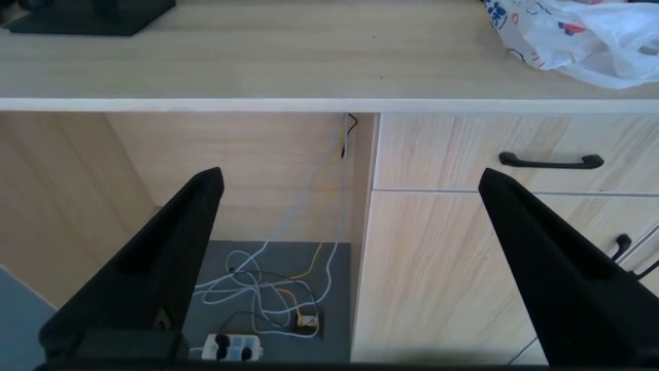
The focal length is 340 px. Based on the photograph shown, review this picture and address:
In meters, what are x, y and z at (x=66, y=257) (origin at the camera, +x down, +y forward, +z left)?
(0.160, 0.836, 0.669)

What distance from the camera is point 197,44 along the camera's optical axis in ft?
1.583

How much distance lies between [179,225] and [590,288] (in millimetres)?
105

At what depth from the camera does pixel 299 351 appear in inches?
43.31

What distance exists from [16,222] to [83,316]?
34.70 inches

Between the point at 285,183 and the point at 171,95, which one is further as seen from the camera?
the point at 285,183

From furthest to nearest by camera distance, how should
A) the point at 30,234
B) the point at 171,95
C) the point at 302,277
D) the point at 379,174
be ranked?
1. the point at 302,277
2. the point at 30,234
3. the point at 379,174
4. the point at 171,95

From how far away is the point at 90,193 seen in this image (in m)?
0.881

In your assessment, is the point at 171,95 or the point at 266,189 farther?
the point at 266,189

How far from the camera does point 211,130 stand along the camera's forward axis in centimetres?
94.7

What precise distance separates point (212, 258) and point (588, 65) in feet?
4.150

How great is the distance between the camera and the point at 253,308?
3.887 ft

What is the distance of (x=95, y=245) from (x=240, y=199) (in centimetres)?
43.2

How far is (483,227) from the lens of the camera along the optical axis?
1.768ft

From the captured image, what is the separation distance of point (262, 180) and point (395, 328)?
0.596 m

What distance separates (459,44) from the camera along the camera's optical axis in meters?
0.483

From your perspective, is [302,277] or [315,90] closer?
[315,90]

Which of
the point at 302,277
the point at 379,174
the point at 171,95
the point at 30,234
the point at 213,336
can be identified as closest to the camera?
the point at 171,95

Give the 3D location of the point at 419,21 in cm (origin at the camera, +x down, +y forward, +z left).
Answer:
(-28.2, 55.6, -14.2)

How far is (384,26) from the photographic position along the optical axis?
54.1 cm

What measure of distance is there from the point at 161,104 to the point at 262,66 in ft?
0.432

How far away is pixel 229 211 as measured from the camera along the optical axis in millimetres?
1222

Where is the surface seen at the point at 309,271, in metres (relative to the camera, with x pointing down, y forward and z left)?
(0.293, 1.259, 0.088)
